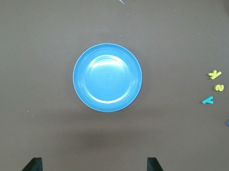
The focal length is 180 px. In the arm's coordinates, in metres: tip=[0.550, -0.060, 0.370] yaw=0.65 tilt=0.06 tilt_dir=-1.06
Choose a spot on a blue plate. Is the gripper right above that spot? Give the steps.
Blue plate: at (107, 78)
Going straight down, the gripper lands at: (104, 97)
Gap right in the picture ≈ 0.010 m
Gap up in the picture ≈ 0.058 m
Picture right, in the arm's axes = (cos(yaw), sin(yaw)) = (cos(0.65), sin(0.65)) = (0.796, 0.605)
Picture up, in the arm's axes = (-sin(yaw), cos(yaw)) = (-0.605, 0.796)
Move = gap right · picture right + gap up · picture up = 0.010 · (0.796, 0.605) + 0.058 · (-0.605, 0.796) = (-0.027, 0.052) m
Target = tip + move = (0.550, -0.060) + (-0.027, 0.052) = (0.523, -0.008) m
Length of the move = √((-0.027)² + 0.052²) = 0.059 m
Lined up (within 0.02 m)? 0.059 ≥ 0.02, so no
